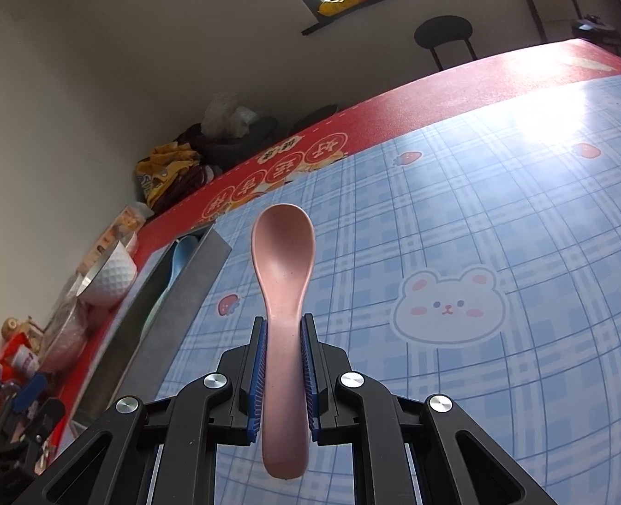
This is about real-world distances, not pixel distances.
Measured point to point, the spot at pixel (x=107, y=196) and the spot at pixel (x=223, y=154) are 46.3 centimeters apart.
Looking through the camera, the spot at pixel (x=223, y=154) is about 96.5 centimeters away.
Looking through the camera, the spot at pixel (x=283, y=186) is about 37.2 centimeters away.
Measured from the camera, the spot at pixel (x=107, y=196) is 82.6 centimeters away.
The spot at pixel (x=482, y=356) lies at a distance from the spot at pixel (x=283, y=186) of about 31.6 centimeters.
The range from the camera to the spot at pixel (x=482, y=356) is 11.2 centimeters.
